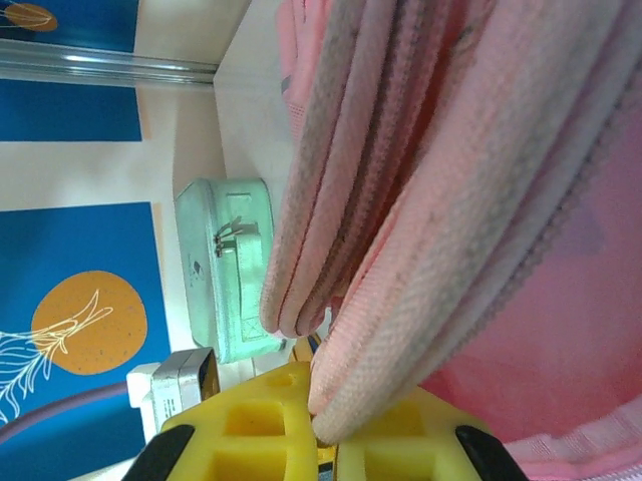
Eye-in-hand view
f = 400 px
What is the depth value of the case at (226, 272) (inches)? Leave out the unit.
20
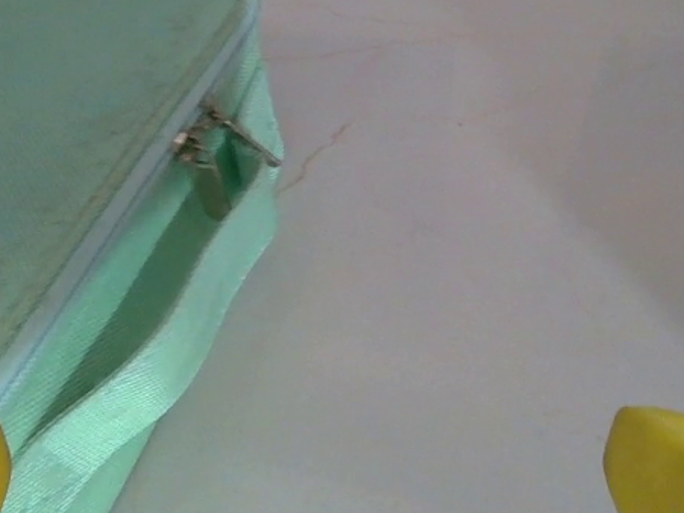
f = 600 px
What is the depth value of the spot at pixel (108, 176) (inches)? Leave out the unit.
6
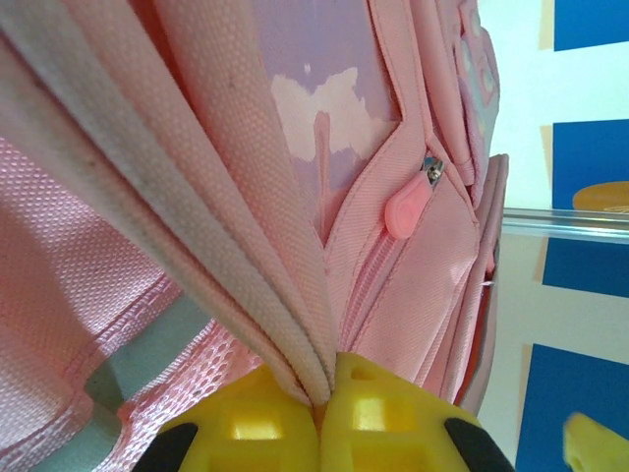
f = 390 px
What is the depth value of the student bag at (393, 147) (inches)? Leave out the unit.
6
